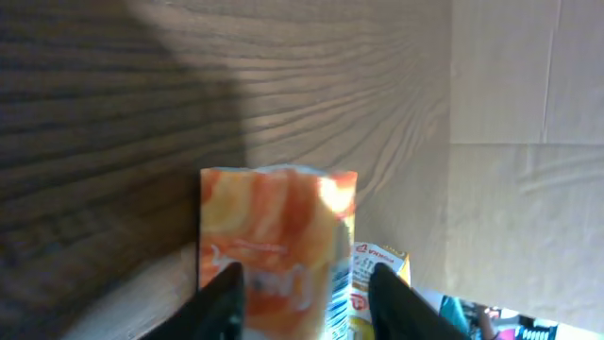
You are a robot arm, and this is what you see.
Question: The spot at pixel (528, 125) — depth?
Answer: 0.590 metres

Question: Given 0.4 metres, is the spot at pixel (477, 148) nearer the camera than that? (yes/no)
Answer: no

